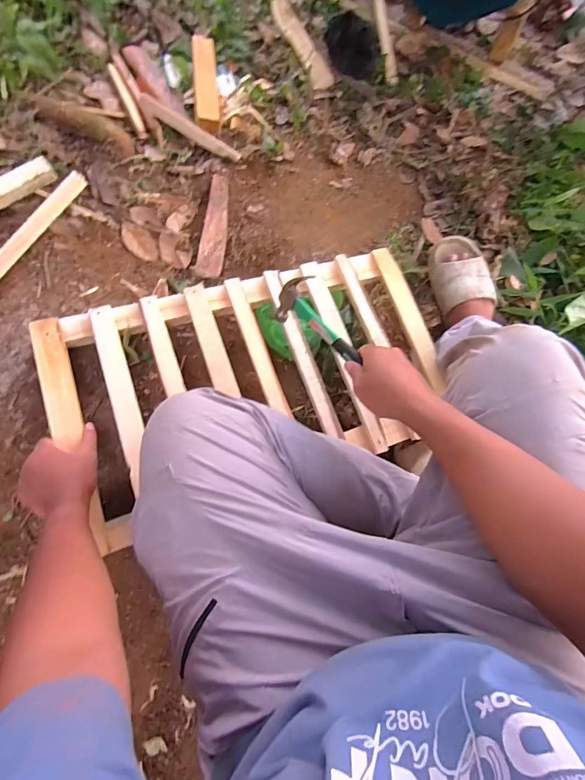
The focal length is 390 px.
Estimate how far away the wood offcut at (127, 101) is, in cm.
98.8
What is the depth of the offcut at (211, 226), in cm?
91.2
